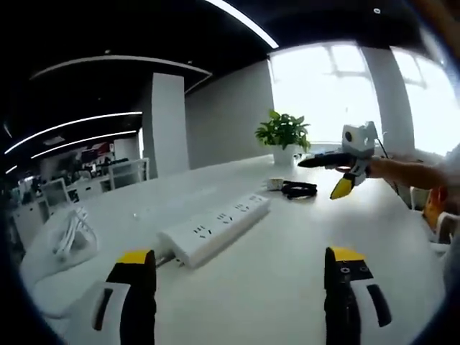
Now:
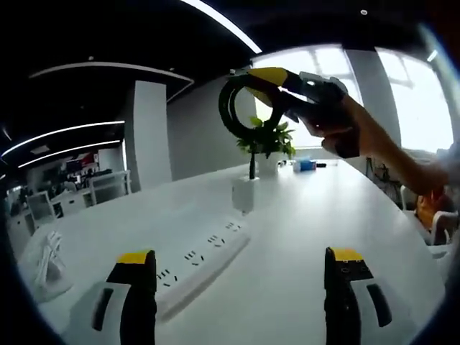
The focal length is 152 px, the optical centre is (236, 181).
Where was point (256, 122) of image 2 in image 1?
[274, 115]
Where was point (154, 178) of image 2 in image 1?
[172, 167]
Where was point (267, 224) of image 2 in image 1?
[283, 201]
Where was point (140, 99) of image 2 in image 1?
[158, 91]
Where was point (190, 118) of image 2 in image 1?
[208, 110]
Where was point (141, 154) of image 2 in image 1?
[159, 144]
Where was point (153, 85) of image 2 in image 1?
[171, 77]
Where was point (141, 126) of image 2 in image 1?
[159, 116]
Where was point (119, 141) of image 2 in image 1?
[136, 132]
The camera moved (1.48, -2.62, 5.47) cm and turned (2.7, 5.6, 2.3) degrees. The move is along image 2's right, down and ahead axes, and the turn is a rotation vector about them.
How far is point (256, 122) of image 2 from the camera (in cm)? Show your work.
Match in image 1: (274, 115)
Lens distortion: too large to triangulate
Depth by eye ≈ 92.9 cm
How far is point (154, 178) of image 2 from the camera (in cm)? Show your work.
Match in image 1: (172, 167)
Lens distortion: too large to triangulate
Depth by eye ≈ 253.0 cm
